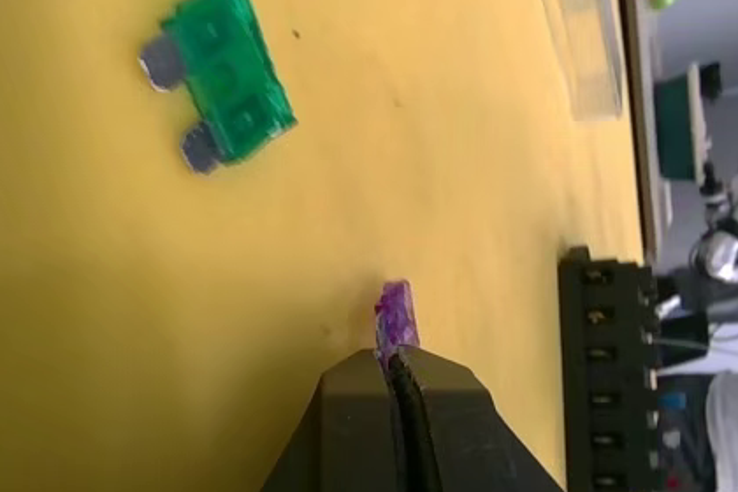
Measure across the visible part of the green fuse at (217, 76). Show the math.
True size: about 1.9 cm
Edges: (181, 0), (254, 152)
Apparent size = sqrt((254 - 181)^2 + (152 - 0)^2) = 169 px
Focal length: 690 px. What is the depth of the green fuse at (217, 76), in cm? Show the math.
Depth = focal length * true size / apparent size = 690 * 1.9 / 169 = 7.8 cm
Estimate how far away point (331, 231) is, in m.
0.105
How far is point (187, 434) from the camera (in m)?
0.074
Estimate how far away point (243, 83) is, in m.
0.082
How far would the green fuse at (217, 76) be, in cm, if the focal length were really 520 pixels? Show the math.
Depth = focal length * true size / apparent size = 520 * 1.9 / 169 = 5.8 cm
